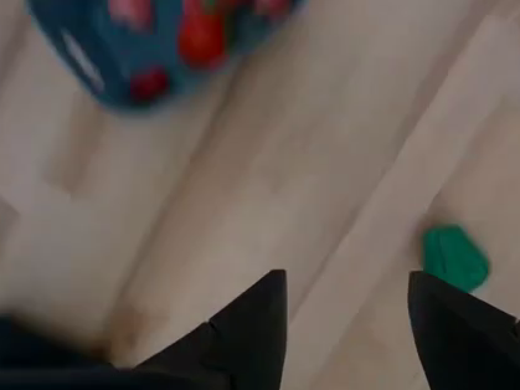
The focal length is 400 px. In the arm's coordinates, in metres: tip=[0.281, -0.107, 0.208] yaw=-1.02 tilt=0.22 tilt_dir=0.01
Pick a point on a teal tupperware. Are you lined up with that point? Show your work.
Teal tupperware: at (81, 51)
Where the gripper would land: (295, 202)
Error right in the picture ≈ -0.138 m
Error up in the picture ≈ 0.104 m
Picture right, in the arm's axes = (cos(yaw), sin(yaw)) = (cos(-1.02), sin(-1.02)) = (0.523, -0.852)
Picture up, in the arm's axes = (-sin(yaw), cos(yaw)) = (0.852, 0.523)
Move = error right × picture right + error up × picture up = -0.138 × (0.523, -0.852) + 0.104 × (0.852, 0.523) = (0.016, 0.172) m
Goal = tip + move = (0.281, -0.107) + (0.016, 0.172) = (0.297, 0.065) m
Distance to move = √(0.016² + 0.172²) = 0.173 m
Lined up (within 0.02 m)? 0.173 ≥ 0.02, so no
